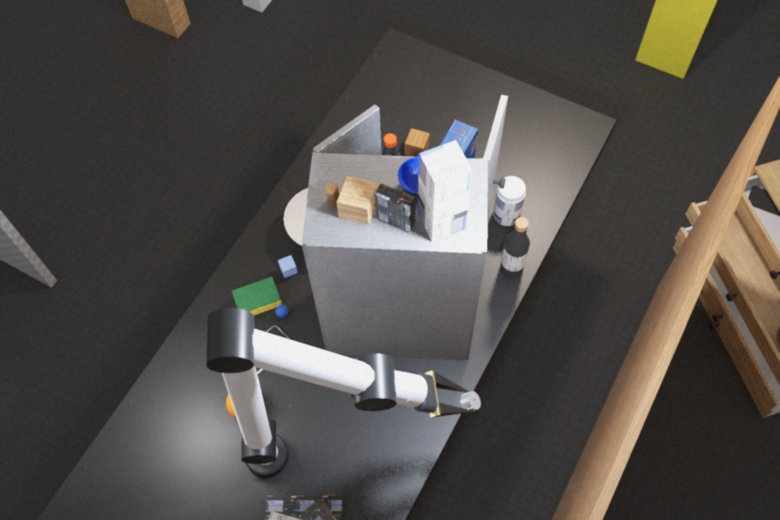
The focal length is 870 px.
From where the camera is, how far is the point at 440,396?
2.079m

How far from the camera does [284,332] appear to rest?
7.096 ft

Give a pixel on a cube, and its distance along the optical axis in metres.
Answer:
(288, 266), 2.207 metres

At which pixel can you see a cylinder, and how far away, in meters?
[332, 194], 1.640 meters

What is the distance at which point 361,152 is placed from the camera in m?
1.862

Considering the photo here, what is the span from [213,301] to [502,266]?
735 millimetres

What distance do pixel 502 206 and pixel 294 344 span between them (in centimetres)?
91.8

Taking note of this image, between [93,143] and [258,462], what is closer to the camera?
[258,462]

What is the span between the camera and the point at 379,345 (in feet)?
6.777

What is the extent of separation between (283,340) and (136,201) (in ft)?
6.548

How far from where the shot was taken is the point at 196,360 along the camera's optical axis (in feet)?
7.000

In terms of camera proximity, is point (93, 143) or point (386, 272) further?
point (93, 143)

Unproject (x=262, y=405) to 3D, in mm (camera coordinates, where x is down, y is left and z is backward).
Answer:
(277, 244, -1666)

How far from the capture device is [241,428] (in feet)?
5.767

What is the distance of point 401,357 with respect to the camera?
6.964 feet

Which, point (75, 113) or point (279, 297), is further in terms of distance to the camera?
point (75, 113)

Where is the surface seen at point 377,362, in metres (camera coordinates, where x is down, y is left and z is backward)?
(0.183, 0.022, -1.552)

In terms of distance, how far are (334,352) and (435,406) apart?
1.714 feet

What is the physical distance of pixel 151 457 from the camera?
79.72 inches
